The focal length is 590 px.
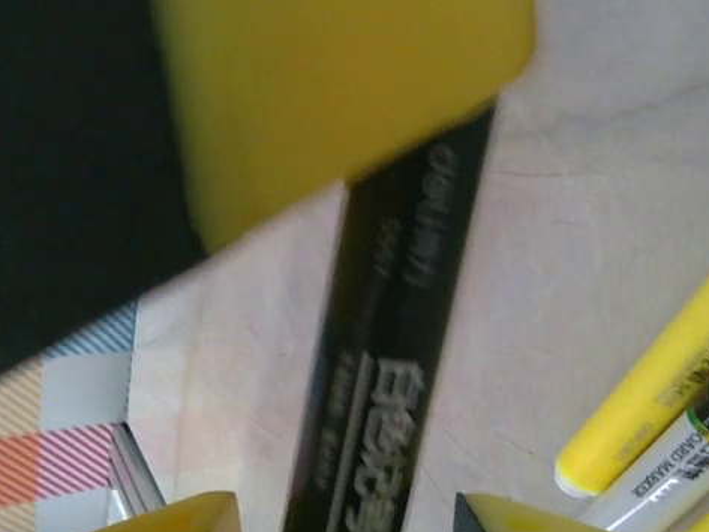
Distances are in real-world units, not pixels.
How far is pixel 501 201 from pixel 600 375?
0.220 ft

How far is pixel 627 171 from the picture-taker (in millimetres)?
170

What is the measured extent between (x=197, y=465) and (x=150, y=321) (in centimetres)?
15.3

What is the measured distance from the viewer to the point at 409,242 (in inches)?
2.54

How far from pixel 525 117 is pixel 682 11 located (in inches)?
2.06

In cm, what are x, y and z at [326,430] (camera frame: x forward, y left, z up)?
(6.9, 0.3, -2.0)

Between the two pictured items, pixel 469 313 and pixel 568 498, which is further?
pixel 469 313

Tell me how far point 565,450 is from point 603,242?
0.06 metres

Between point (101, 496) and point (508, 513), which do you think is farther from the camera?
point (101, 496)

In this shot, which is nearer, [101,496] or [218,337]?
[218,337]

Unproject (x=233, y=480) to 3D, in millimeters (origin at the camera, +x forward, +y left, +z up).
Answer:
(383, 81, -143)

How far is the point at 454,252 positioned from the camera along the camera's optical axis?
66mm

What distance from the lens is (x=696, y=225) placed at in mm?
154

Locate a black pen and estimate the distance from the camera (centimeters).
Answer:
(376, 387), 6.7 centimeters

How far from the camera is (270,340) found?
0.34 metres

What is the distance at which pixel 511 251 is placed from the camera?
202 millimetres

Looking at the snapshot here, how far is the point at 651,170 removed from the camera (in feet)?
0.54

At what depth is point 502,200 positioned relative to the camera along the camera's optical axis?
0.674 ft
